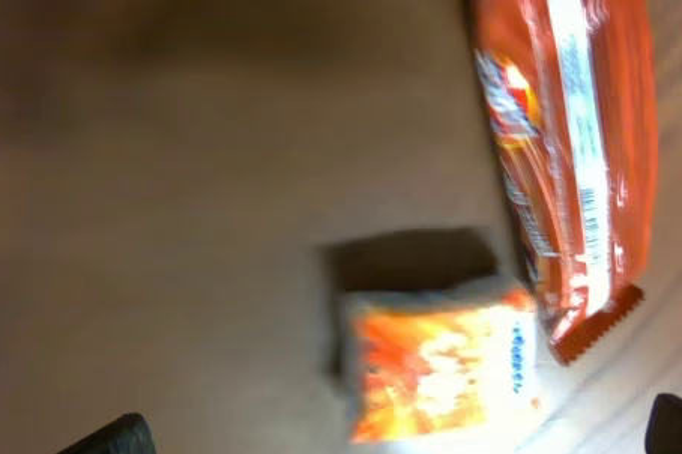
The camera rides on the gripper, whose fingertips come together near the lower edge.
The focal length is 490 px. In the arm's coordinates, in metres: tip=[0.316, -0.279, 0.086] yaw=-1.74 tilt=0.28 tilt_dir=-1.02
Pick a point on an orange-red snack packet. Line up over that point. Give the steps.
Orange-red snack packet: at (565, 68)
Where the gripper would land: (341, 312)
Gap right in the image ~ 0.076 m
Gap up in the image ~ 0.083 m
Image right, in the arm's axes = (cos(yaw), sin(yaw)) = (cos(-1.74), sin(-1.74)) = (-0.168, -0.986)
Image up, in the arm's axes = (-sin(yaw), cos(yaw)) = (0.986, -0.168)
Move = gap right * image right + gap up * image up = 0.076 * (-0.168, -0.986) + 0.083 * (0.986, -0.168) = (0.069, -0.089) m
Goal = tip + move = (0.316, -0.279) + (0.069, -0.089) = (0.385, -0.368) m
Distance to move = sqrt(0.069**2 + (-0.089)**2) = 0.113 m
Lined up already (within 0.02 m)? 0.113 >= 0.02, so no
